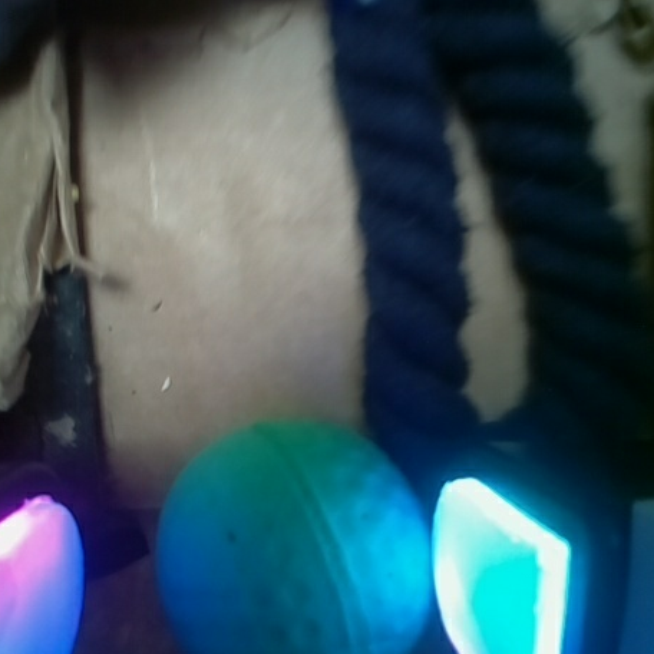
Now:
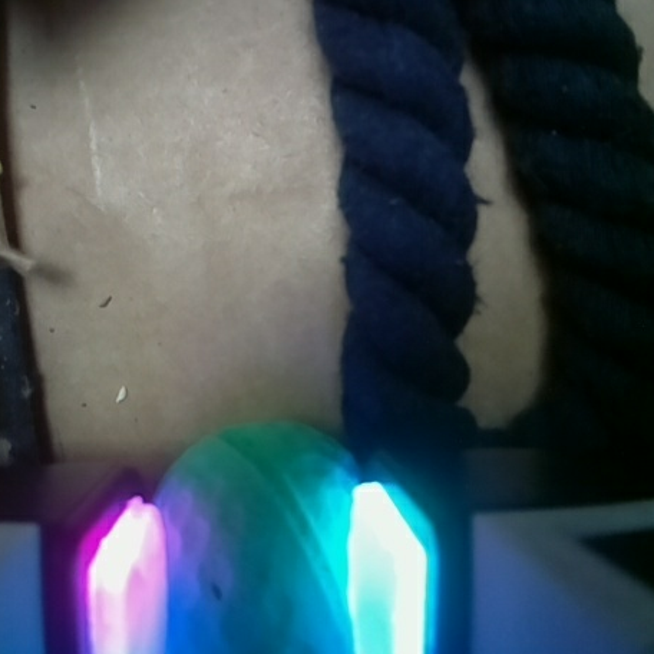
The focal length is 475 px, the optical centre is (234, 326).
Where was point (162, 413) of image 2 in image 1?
[201, 401]
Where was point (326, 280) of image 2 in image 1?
[340, 293]
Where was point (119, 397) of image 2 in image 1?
[164, 387]
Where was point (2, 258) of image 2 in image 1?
[80, 268]
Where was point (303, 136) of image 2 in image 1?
[324, 176]
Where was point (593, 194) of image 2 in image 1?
[555, 227]
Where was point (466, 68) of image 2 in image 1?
[454, 129]
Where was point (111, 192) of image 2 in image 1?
[165, 217]
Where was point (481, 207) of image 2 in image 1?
[465, 233]
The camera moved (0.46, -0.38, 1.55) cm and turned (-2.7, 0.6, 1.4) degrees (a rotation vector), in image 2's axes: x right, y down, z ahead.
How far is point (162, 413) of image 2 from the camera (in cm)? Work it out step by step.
Match in image 1: (201, 401)
Lens distortion: small
Corrected for the turn = (201, 401) rotated by (2.7, -0.6, -1.4) degrees = (198, 379)
Shift in x = 198 - 162 = 36 px
Pixels from centre = 198 - 234 = -36 px
Depth = (focal length * move right - pixels from centre * move ahead) / shift = (475 * 0.46 - (-36) * 1.55) / 36 = (218.5 - (-55.8)) / 36 = 274.3 / 36 = 7.6 cm
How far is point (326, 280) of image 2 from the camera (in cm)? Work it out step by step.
Match in image 1: (340, 293)
Lens distortion: small
Corrected for the turn = (340, 293) rotated by (2.7, -0.6, -1.4) degrees = (334, 268)
Shift in y = 268 - 280 = -12 px
Pixels from centre = 268 - 326 = -58 px
Depth = (focal length * move down - pixels from centre * move ahead) / shift = (475 * (-0.38) - (-58) * 1.55) / (-12) = (-180.5 - (-89.9)) / (-12) = -90.6 / (-12) = 7.5 cm
